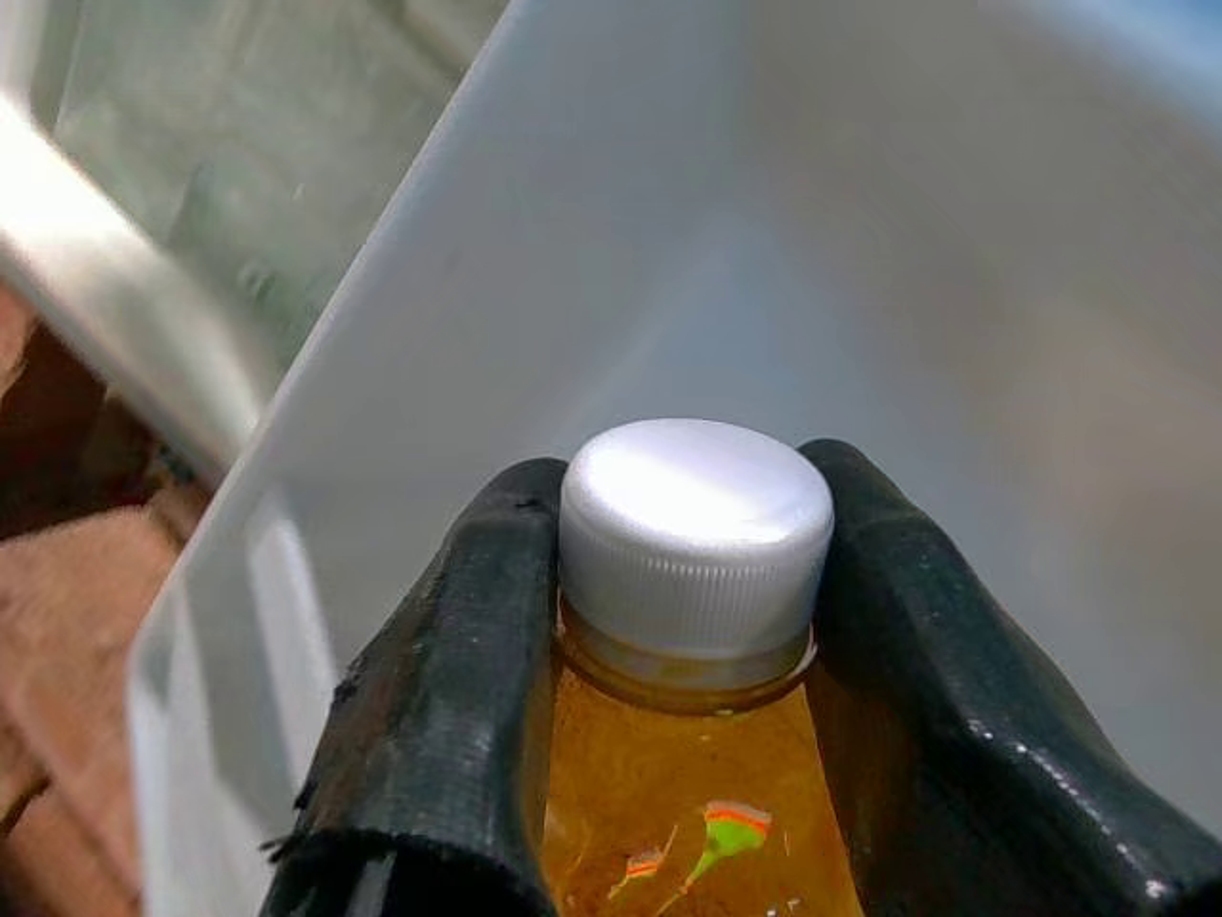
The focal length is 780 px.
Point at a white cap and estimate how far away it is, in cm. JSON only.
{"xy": [694, 520], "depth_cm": 7.1}
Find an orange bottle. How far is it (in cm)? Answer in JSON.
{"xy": [690, 807], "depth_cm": 7.9}
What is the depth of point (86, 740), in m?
0.36
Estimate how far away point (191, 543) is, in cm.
23.8
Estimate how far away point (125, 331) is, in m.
0.35
